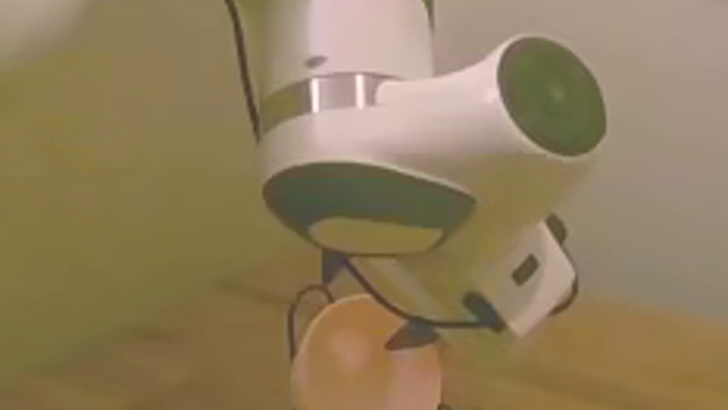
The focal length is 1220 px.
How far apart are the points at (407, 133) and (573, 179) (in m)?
0.093
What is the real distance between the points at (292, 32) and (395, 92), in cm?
6.7
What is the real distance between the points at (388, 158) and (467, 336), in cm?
22.3
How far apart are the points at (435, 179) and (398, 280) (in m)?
0.205
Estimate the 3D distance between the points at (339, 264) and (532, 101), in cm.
30.5
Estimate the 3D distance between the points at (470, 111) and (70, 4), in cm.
19.6
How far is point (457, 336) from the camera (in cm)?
79.3
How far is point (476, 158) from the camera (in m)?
0.609
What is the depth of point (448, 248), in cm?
69.6
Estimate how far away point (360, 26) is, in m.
0.629
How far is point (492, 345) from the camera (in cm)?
77.0
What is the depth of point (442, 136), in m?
0.604
